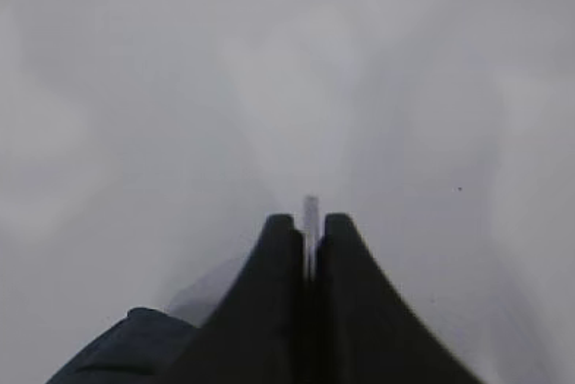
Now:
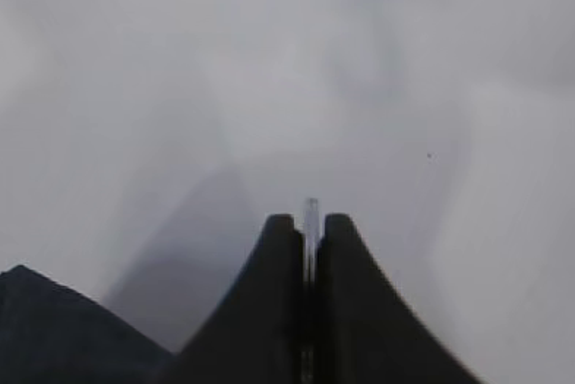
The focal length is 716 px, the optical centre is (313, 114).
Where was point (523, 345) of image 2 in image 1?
[560, 366]
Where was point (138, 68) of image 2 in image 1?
[191, 105]
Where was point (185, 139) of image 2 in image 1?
[236, 172]
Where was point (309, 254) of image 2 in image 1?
on the gripper
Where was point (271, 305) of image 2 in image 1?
on the gripper
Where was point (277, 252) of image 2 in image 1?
on the gripper
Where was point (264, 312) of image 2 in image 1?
on the gripper
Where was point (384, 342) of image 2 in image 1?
on the gripper
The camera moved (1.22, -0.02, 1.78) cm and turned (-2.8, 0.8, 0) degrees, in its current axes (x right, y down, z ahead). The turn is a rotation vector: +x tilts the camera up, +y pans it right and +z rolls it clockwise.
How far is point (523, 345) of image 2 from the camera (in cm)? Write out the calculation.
In image 1: (560, 366)
Lens distortion: small
Corrected for the turn = (560, 366) rotated by (2.8, -0.8, 0) degrees = (545, 326)
Parallax in x = 545 - 523 = 22 px
Pixels from centre = 545 - 313 = 232 px
Depth = (focal length * move right - pixels from centre * move ahead) / parallax = (716 * 1.22 - 232 * 1.78) / 22 = (873.52 - 412.96) / 22 = 460.56 / 22 = 20.9 cm
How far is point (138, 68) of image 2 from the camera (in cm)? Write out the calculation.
In image 1: (191, 105)
Lens distortion: small
Corrected for the turn = (191, 105) rotated by (2.8, -0.8, 0) degrees = (180, 70)
Parallax in x = 180 - 138 = 42 px
Pixels from centre = 180 - 313 = -133 px
Depth = (focal length * move right - pixels from centre * move ahead) / parallax = (716 * 1.22 - (-133) * 1.78) / 42 = (873.52 - (-236.74)) / 42 = 1110.26 / 42 = 26.4 cm
